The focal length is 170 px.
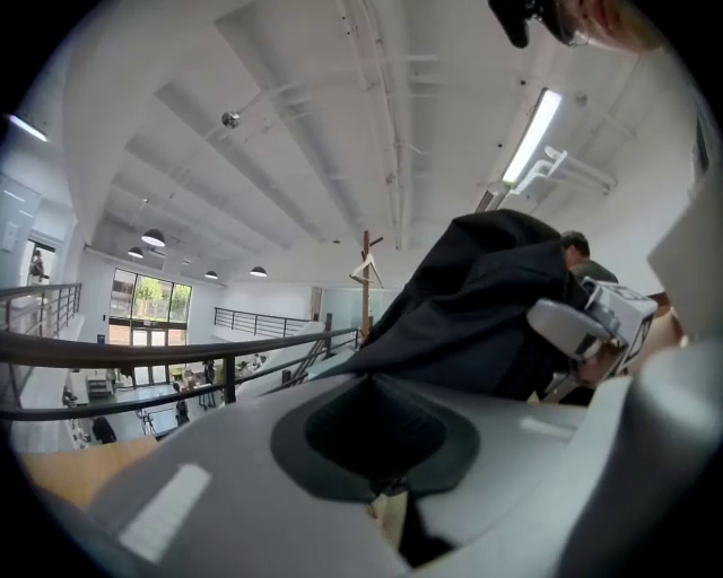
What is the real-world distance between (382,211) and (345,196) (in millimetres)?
916

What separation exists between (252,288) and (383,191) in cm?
584.5

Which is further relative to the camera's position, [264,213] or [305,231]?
[305,231]

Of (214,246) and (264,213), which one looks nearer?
(264,213)

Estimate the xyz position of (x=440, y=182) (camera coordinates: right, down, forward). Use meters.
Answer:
(1.258, -1.757, 2.438)

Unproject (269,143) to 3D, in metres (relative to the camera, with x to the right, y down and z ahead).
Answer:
(-1.464, -2.225, 1.960)

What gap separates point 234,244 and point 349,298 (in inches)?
171.34

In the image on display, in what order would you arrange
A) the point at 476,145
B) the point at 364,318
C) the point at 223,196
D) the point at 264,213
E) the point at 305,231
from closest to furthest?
1. the point at 364,318
2. the point at 476,145
3. the point at 223,196
4. the point at 264,213
5. the point at 305,231

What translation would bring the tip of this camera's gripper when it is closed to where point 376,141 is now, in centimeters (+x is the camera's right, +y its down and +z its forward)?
(15.0, -192.2, 167.2)

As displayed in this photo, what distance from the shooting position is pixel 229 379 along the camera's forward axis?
73.8 cm

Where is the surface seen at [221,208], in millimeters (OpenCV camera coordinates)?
(-3481, -1948, 3231)

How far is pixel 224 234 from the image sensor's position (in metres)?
4.464

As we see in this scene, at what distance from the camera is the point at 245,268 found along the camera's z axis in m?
6.036

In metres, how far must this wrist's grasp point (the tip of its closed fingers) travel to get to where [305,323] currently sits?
5.772

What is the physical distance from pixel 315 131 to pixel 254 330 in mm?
6452

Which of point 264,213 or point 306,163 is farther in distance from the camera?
point 264,213

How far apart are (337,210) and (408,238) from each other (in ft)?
6.552

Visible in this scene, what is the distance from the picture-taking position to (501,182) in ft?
5.189

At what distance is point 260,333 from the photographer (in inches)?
225.44

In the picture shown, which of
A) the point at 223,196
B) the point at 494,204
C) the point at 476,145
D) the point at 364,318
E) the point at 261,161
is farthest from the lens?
the point at 223,196

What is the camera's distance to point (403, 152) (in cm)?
194.2

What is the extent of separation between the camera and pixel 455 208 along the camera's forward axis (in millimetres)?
2989

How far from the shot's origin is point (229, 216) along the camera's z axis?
3625 millimetres

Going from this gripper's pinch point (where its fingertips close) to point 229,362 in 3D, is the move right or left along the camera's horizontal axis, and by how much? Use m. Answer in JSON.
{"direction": "left", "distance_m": 0.749}

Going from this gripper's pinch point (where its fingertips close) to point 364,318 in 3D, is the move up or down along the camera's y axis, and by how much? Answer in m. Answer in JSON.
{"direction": "down", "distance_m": 0.113}

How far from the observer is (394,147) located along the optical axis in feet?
5.955

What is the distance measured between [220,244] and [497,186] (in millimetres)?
7440
